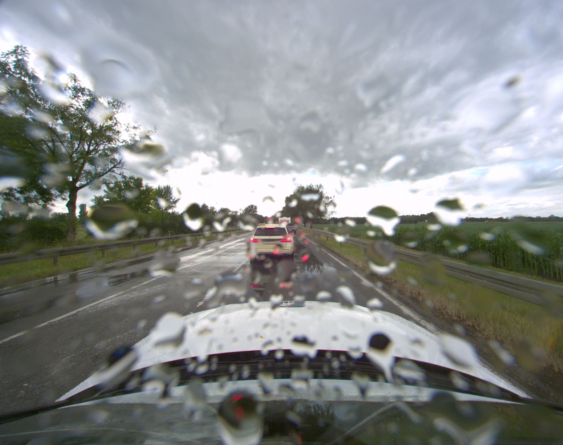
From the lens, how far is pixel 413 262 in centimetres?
530

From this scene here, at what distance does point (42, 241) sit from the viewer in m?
21.0

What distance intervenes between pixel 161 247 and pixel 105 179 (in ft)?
21.9

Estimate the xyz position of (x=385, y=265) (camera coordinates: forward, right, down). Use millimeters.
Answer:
(6758, 3210, 1388)

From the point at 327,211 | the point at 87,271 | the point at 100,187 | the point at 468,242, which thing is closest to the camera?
the point at 87,271

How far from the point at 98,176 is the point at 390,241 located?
84.9ft

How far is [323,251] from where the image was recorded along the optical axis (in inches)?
429

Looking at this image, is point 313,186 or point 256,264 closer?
point 256,264

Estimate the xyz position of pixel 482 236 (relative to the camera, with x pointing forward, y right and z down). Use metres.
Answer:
(11.82, 11.08, 0.82)

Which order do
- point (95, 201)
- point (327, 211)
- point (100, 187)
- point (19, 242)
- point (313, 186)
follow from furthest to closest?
point (313, 186) > point (327, 211) > point (95, 201) > point (19, 242) > point (100, 187)

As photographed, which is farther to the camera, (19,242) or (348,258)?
(19,242)

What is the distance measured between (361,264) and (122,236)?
34.8m

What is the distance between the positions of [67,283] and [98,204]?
36141 millimetres

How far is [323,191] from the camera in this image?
51418mm

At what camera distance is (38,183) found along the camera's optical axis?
1892cm

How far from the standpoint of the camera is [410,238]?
60.8 feet

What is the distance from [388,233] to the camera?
2254 cm

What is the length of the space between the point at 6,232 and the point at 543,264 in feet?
125

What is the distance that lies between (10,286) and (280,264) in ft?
25.1

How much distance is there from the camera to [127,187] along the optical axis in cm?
3006

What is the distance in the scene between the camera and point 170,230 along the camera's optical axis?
3993cm

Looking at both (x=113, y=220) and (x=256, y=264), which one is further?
(x=113, y=220)

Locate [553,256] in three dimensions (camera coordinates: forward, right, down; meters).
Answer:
(8.47, 10.76, 1.39)
